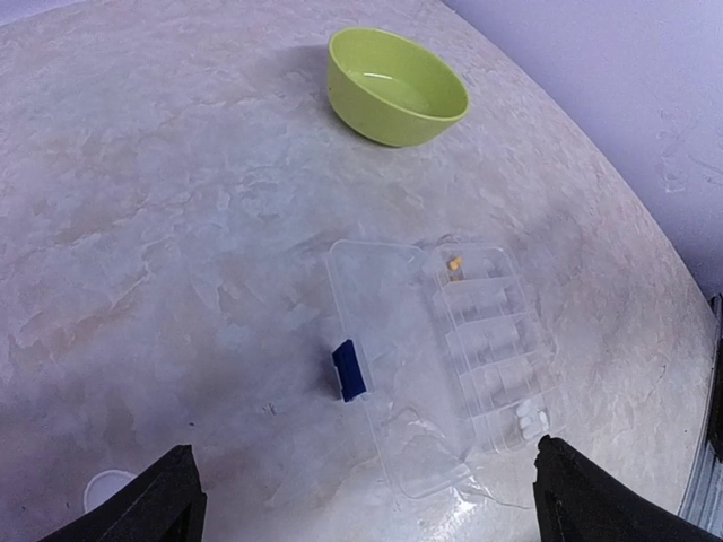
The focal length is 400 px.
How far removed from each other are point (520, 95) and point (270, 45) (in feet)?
1.057

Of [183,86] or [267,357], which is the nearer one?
[267,357]

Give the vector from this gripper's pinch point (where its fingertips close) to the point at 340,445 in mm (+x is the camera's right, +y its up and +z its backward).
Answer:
(-11, -30, -79)

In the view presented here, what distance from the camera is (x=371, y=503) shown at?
164 mm

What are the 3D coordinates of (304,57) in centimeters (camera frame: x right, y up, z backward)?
(-5.1, 18.8, -31.2)

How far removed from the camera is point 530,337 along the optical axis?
0.824 ft

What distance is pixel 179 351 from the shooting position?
0.166m

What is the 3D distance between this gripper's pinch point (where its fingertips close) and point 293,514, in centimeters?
8.4

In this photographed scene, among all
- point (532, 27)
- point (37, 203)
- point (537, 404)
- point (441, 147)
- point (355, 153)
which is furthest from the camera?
point (532, 27)

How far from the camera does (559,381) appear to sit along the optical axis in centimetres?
24.3

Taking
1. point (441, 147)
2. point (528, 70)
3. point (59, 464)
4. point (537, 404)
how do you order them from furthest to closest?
point (528, 70)
point (441, 147)
point (537, 404)
point (59, 464)

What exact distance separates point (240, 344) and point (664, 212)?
64.9 centimetres

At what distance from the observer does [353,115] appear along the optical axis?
0.843 ft

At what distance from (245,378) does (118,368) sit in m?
0.059

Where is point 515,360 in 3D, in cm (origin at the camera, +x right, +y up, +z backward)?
(9.7, -5.6, -23.7)

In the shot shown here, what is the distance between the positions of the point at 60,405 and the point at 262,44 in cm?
31.1

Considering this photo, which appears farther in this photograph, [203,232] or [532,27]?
[532,27]

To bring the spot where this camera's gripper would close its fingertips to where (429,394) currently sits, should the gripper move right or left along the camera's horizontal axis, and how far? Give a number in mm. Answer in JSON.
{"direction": "right", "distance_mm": 34}

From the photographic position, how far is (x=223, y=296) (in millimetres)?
187

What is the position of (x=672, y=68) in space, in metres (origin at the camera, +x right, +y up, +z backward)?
(0.454, 0.298, -0.406)

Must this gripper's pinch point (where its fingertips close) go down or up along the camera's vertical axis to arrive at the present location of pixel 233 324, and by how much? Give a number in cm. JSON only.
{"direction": "up", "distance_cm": 2.6}

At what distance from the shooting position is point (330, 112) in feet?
0.937

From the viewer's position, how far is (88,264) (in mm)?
165

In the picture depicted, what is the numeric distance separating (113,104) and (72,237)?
10.7 centimetres

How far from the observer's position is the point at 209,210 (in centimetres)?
20.7

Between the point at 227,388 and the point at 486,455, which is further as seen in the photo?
the point at 486,455

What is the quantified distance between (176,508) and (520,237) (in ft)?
0.955
